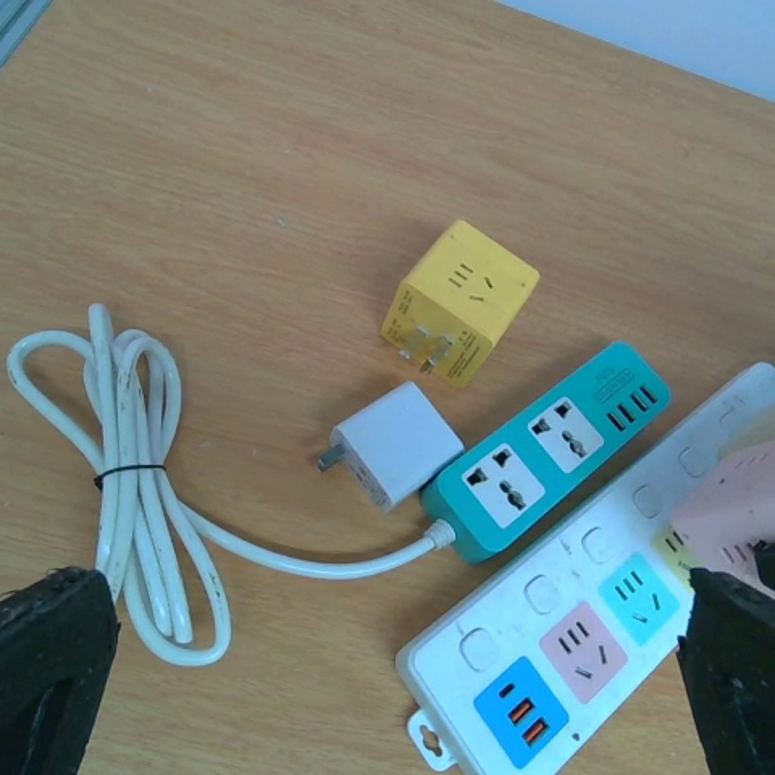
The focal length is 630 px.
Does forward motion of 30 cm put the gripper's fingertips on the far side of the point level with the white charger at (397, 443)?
Yes.
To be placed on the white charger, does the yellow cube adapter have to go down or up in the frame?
down
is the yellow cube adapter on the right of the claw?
Yes.
